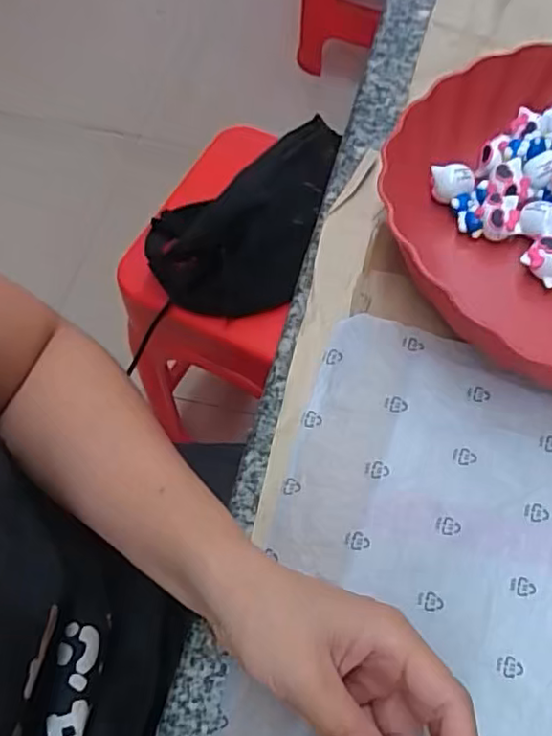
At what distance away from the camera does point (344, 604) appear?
226mm

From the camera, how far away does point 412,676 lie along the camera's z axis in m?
0.206

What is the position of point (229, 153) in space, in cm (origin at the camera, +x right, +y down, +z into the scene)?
(-4.7, -25.2, 83.9)

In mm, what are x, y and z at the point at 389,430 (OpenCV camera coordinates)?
(63, 37, 316)

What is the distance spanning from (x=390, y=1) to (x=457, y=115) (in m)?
0.173

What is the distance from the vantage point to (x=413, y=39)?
0.489 meters

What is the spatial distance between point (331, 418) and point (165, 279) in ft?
1.360

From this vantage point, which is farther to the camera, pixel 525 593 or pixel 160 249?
pixel 160 249

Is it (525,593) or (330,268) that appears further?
(330,268)

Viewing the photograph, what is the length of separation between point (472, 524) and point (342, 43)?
156.0 centimetres

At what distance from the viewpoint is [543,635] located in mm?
255

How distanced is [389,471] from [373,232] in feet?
0.532

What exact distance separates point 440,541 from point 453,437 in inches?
2.23

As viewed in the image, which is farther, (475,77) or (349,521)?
(475,77)

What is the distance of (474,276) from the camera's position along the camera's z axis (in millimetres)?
371

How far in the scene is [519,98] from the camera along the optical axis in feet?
1.318

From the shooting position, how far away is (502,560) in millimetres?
275

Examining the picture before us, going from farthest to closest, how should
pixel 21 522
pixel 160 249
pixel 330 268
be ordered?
pixel 160 249, pixel 330 268, pixel 21 522

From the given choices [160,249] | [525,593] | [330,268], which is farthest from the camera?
[160,249]

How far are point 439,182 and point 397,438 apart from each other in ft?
0.557

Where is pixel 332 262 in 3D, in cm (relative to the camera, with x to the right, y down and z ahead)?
(3.9, -5.7, 38.7)

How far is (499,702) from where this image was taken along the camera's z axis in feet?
0.789

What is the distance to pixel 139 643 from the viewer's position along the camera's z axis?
35.2 centimetres
